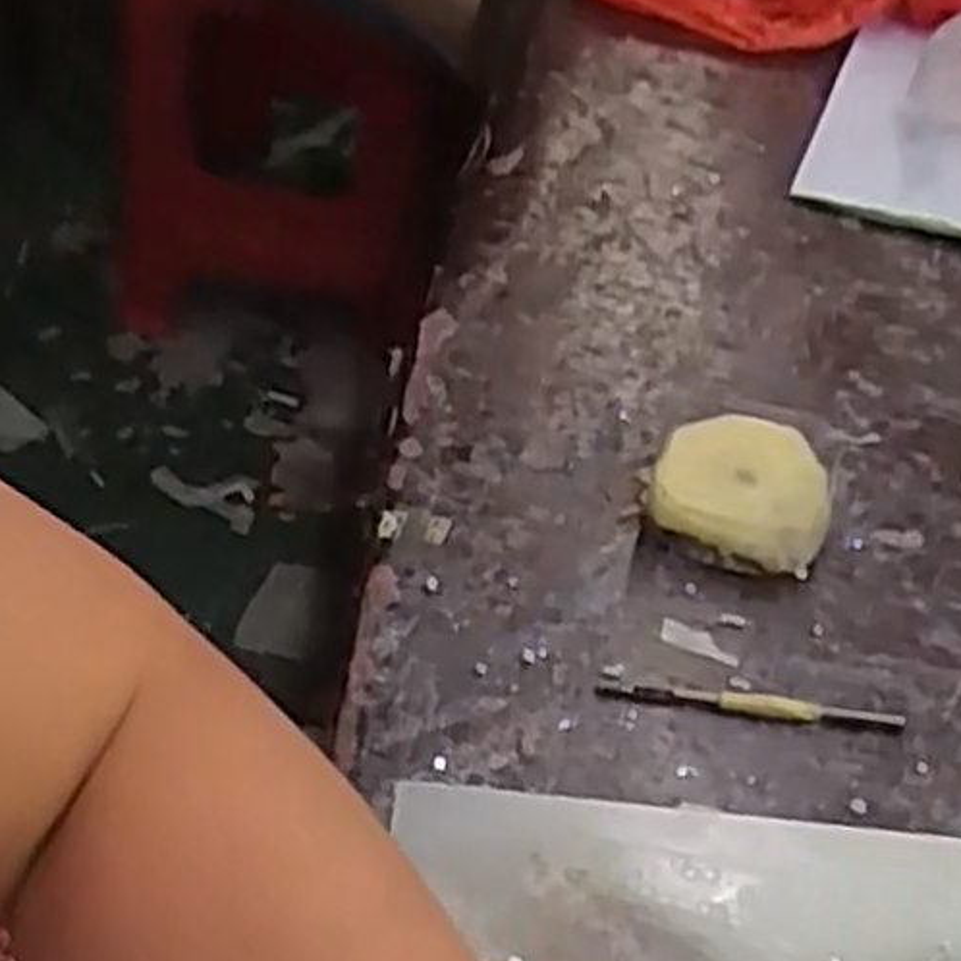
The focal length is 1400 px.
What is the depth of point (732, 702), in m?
0.456
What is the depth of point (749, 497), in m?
0.494
